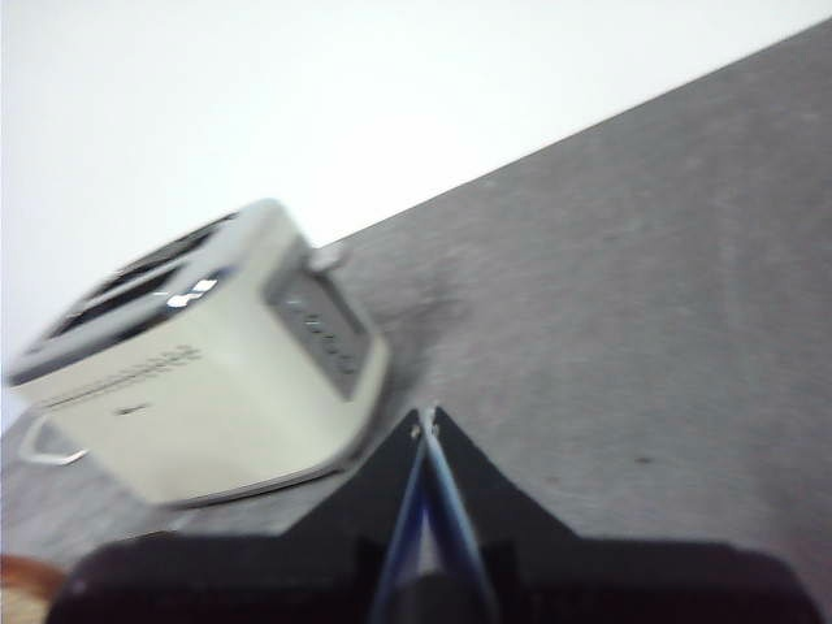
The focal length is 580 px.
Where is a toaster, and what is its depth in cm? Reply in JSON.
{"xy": [196, 376], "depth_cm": 38.5}
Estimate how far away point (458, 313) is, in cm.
54.2
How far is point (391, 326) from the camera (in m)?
0.59
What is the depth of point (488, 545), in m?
0.07
